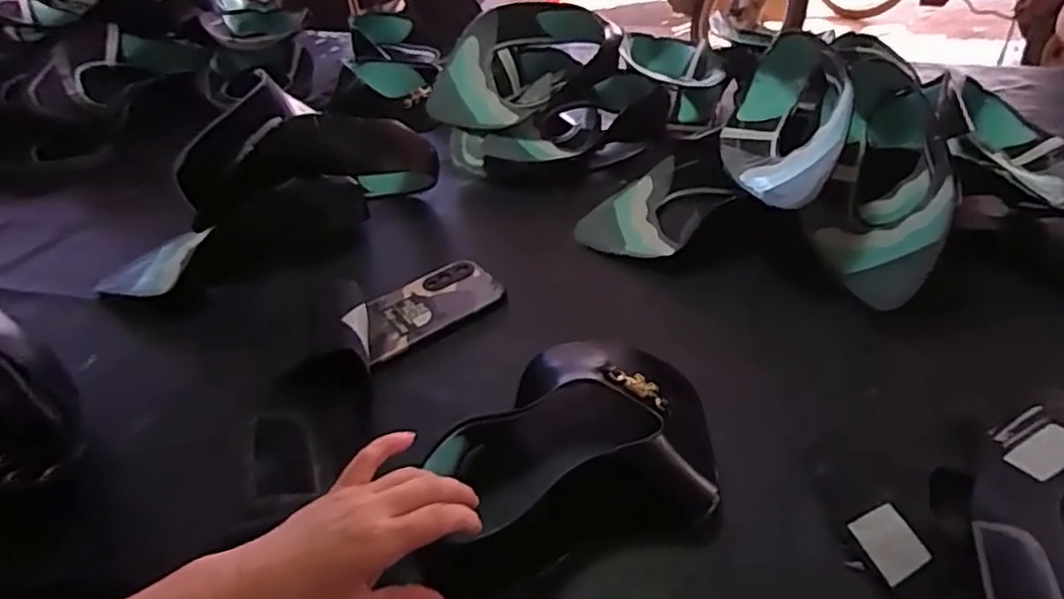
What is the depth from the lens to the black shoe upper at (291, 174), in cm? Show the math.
Edge pixels: (175, 171), (440, 171)
Real span across the view ≈ 27.9 cm
Apparent span = 440 - 175 = 265 px
Focal length ≈ 670 px
Distance from the camera = focal length · real span / apparent span = 670 · 27.9 / 265 = 70.5 cm
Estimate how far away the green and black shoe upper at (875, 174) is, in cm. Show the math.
Edge pixels: (908, 63), (863, 302)
Real span across the view ≈ 23.9 cm
Apparent span = √((908 - 863)² + (302 - 63)²) = 243 px
Distance from the camera = focal length · real span / apparent span = 670 · 23.9 / 243 = 65.9 cm
